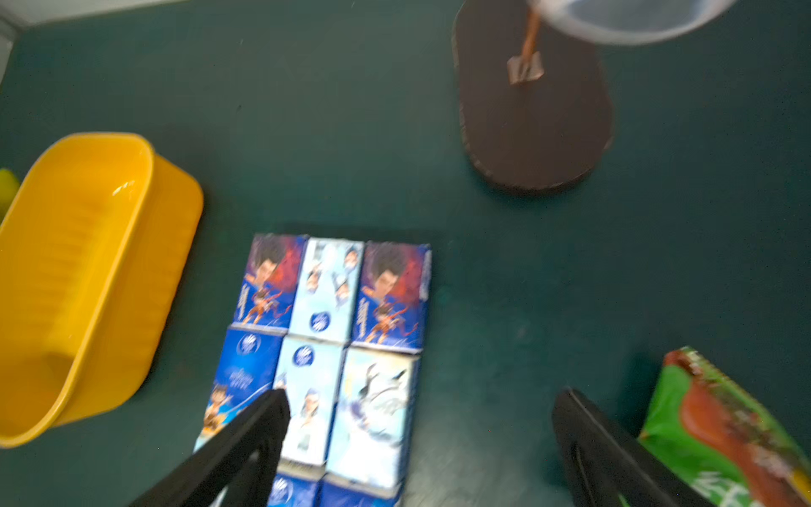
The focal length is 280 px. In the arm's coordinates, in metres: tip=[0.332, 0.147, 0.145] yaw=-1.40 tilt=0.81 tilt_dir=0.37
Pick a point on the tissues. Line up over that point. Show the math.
Tissues: pixel (333, 333)
Going straight down, the gripper lands at: (445, 380)
Gap right in the image ≈ -0.086 m
Gap up in the image ≈ 0.032 m
Image right, in the arm's axes = (cos(yaw), sin(yaw)) = (cos(-1.40), sin(-1.40)) = (0.170, -0.985)
Image up, in the arm's axes = (-sin(yaw), cos(yaw)) = (0.985, 0.170)
Move = gap right · image right + gap up · image up = -0.086 · (0.170, -0.985) + 0.032 · (0.985, 0.170) = (0.017, 0.090) m
New position = tip + move = (0.332, 0.147) + (0.017, 0.090) = (0.349, 0.237) m
Length of the move = √(0.017² + 0.090²) = 0.092 m
Lined up before the move (within 0.02 m)? 0.092 ≥ 0.02, so no
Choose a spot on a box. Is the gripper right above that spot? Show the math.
Box: pixel (79, 272)
Going straight down, the gripper lands at: (445, 380)
Gap right in the image ≈ -0.396 m
Gap up in the image ≈ 0.094 m
Image right, in the arm's axes = (cos(yaw), sin(yaw)) = (cos(-1.40), sin(-1.40)) = (0.170, -0.985)
Image up, in the arm's axes = (-sin(yaw), cos(yaw)) = (0.985, 0.170)
Move = gap right · image right + gap up · image up = -0.396 · (0.170, -0.985) + 0.094 · (0.985, 0.170) = (0.025, 0.406) m
New position = tip + move = (0.332, 0.147) + (0.025, 0.406) = (0.357, 0.553) m
Length of the move = √(0.025² + 0.406²) = 0.407 m
Lined up (within 0.02 m)? 0.407 ≥ 0.02, so no
